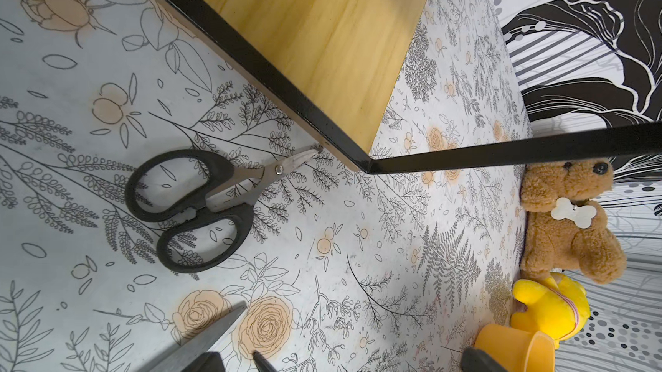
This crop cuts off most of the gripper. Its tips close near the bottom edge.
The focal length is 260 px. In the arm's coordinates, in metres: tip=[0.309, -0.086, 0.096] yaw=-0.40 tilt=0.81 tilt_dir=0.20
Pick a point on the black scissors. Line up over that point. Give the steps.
Black scissors: pixel (226, 175)
Spot straight below the gripper: (246, 297)
Error right in the image ≈ -0.012 m
Error up in the image ≈ 0.069 m
Image right, in the arm's axes = (cos(yaw), sin(yaw)) = (cos(-0.40), sin(-0.40)) = (0.921, -0.389)
Image up, in the arm's axes = (-sin(yaw), cos(yaw)) = (0.389, 0.921)
Move = error right × image right + error up × image up = -0.012 × (0.921, -0.389) + 0.069 × (0.389, 0.921) = (0.016, 0.068) m
New position = tip + move = (0.309, -0.086) + (0.016, 0.068) = (0.325, -0.018) m
Length of the move = √(0.016² + 0.068²) = 0.070 m
Lined up before moving (within 0.02 m)? 0.070 ≥ 0.02, so no
